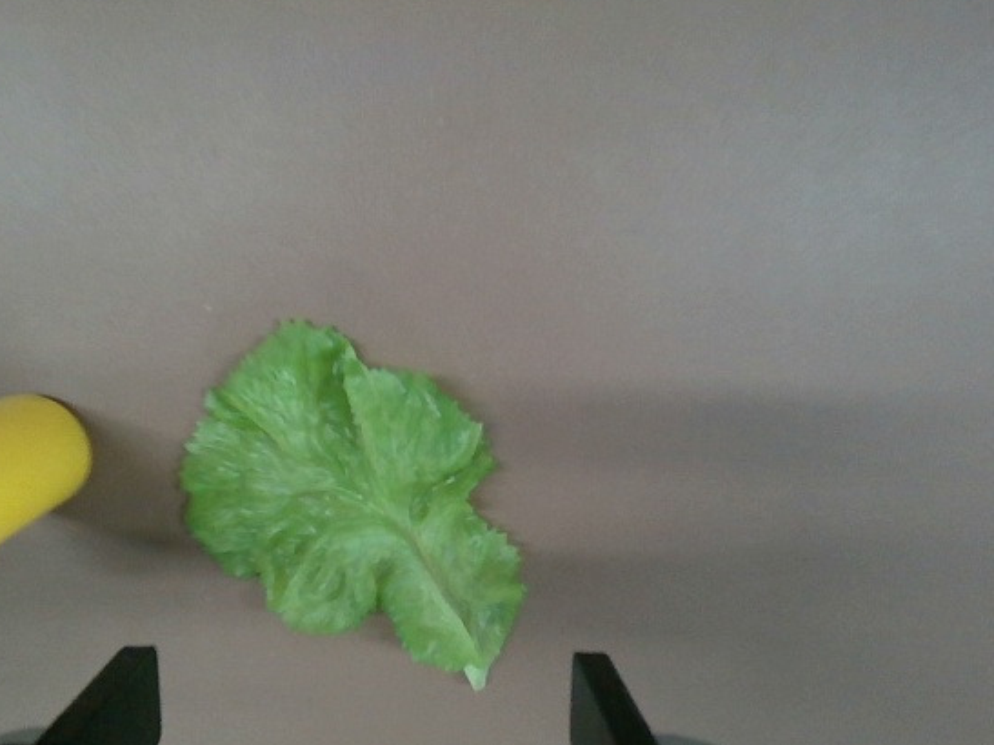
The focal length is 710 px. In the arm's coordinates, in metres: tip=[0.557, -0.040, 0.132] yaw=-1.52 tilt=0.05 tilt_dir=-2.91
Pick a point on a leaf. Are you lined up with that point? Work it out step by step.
Leaf: pixel (333, 471)
Spot straight below the gripper: (383, 512)
Gap right in the picture: about -0.020 m
Gap up in the picture: about 0.017 m
Picture right, in the arm's axes = (cos(yaw), sin(yaw)) = (cos(-1.52), sin(-1.52)) = (0.051, -0.999)
Picture up, in the arm's axes = (-sin(yaw), cos(yaw)) = (0.999, 0.051)
Move = gap right * picture right + gap up * picture up = -0.020 * (0.051, -0.999) + 0.017 * (0.999, 0.051) = (0.016, 0.021) m
Goal = tip + move = (0.557, -0.040) + (0.016, 0.021) = (0.573, -0.019) m
Length of the move = sqrt(0.016^2 + 0.021^2) = 0.026 m
Lined up (within 0.02 m)? 0.026 >= 0.02, so no
